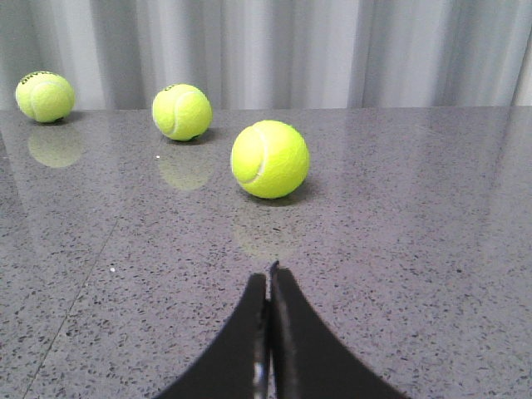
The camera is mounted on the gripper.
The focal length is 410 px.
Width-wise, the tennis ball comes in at 6.7 cm.
